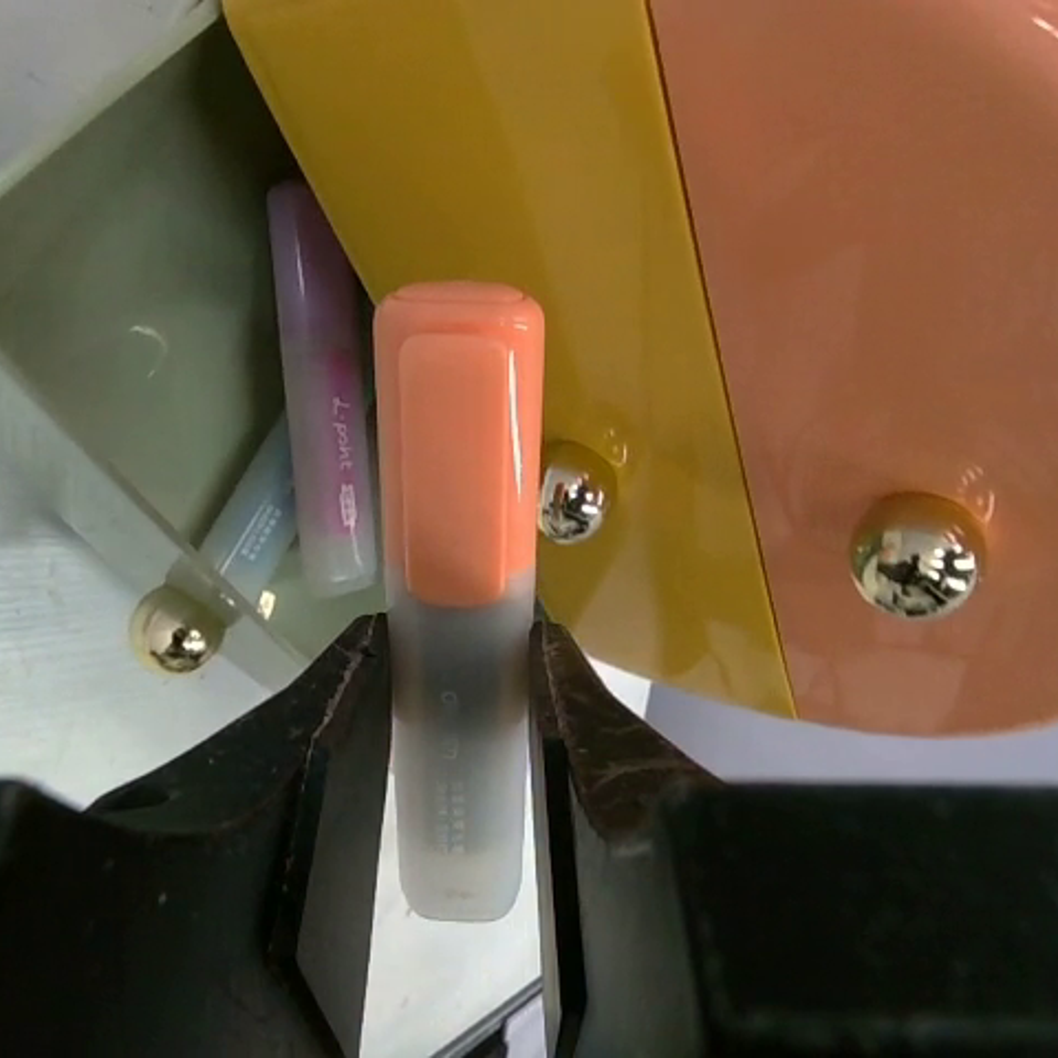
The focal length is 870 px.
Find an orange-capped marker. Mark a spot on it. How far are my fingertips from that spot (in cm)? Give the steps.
Where the fingertips would meet: pixel (461, 634), depth: about 14.9 cm
Orange-capped marker: pixel (457, 342), depth: about 11.6 cm
Forward = object depth - fingertip depth = 11.6 - 14.9 = -3.3 cm
Right of the fingertips: about 0.1 cm
Down from the fingertips: about -4.3 cm
Straight-line distance = sqrt(forward^2 + right^2 + down^2) = sqrt((-3.3)^2 + 0.1^2 + (-4.3)^2) = 5.4 cm
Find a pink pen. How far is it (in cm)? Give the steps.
Position in the image: (316, 285)
Edge pixels: (284, 391), (361, 384)
Size in the image = sqrt((361 - 284)^2 + (391 - 384)^2) = 77 px
Actual size: about 2.2 cm
Depth = focal length * actual size / size in the image = 870 * 2.2 / 77 = 24.9 cm
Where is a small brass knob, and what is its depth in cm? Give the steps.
Position in the image: (918, 545)
Edge pixels: (919, 494), (919, 618)
Size in the image = 618 - 494 = 124 px
Actual size: about 2.3 cm
Depth = focal length * actual size / size in the image = 870 * 2.3 / 124 = 16.1 cm
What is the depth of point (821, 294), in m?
0.132
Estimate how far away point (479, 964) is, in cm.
49.5
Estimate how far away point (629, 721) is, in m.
0.096
